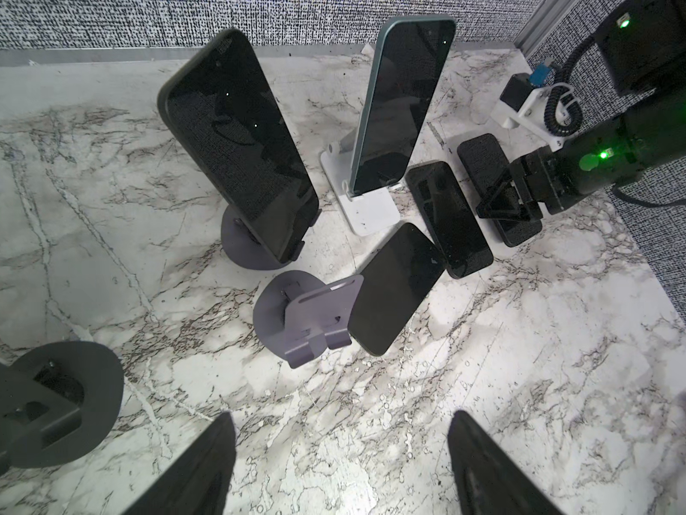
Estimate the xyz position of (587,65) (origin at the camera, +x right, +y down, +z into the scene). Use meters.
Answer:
(0.446, -0.329, 0.539)

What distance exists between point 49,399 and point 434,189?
0.40m

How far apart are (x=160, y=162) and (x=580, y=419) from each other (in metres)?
0.55

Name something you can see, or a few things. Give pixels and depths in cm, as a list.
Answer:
- empty purple stand (305, 312): 19.8 cm
- upright phone (237, 147): 18.4 cm
- loose phone (394, 289): 31.9 cm
- dark stand (243, 251): 29.3 cm
- white stand (372, 213): 34.5 cm

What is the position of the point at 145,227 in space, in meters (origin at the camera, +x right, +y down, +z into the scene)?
(-0.190, -0.027, 0.275)

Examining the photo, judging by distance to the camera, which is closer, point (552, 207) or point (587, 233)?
point (552, 207)

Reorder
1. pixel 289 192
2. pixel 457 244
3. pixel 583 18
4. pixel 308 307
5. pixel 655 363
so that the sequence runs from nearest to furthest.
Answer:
pixel 308 307
pixel 289 192
pixel 457 244
pixel 655 363
pixel 583 18

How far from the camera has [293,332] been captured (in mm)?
216

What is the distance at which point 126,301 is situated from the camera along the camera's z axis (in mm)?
251

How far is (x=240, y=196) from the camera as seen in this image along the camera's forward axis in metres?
0.20

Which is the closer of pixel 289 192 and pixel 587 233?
pixel 289 192

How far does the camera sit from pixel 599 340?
15.26 inches

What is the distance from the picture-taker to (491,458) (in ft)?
0.24

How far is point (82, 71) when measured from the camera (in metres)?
0.31

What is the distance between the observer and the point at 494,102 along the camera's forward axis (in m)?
0.49

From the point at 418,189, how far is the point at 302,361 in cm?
25.2

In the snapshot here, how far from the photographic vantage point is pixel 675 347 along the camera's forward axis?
425 millimetres

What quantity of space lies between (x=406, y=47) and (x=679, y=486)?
1.857ft
